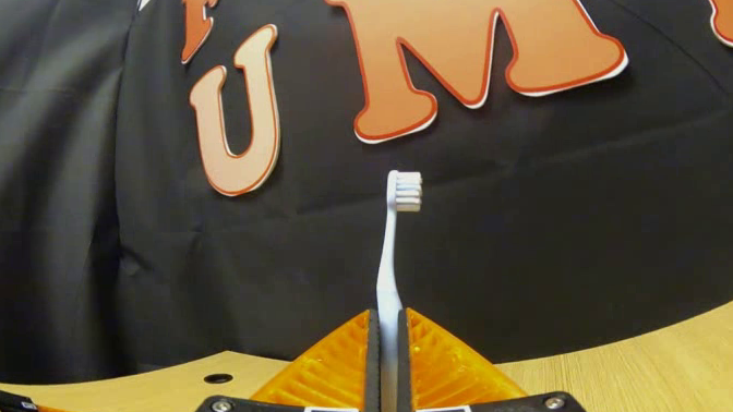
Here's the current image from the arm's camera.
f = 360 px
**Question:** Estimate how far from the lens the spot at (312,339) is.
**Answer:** 58.5 cm

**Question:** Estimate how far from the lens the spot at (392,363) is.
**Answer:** 11.8 cm

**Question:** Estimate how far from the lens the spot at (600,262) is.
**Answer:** 35.5 cm

